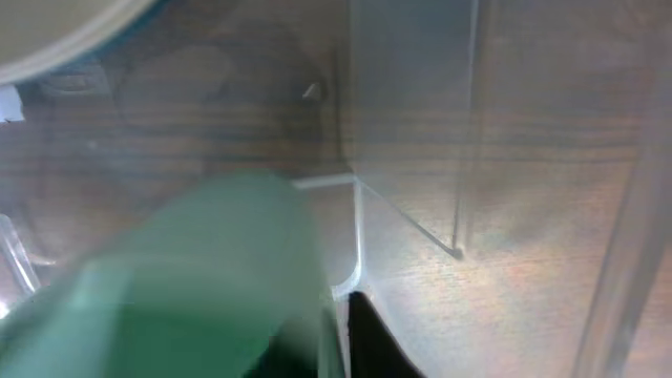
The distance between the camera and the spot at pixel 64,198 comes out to sixteen centimetres.
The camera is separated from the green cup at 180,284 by nineteen centimetres.
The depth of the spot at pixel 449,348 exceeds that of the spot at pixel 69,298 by seven centimetres.
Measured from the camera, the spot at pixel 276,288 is twenty centimetres away.
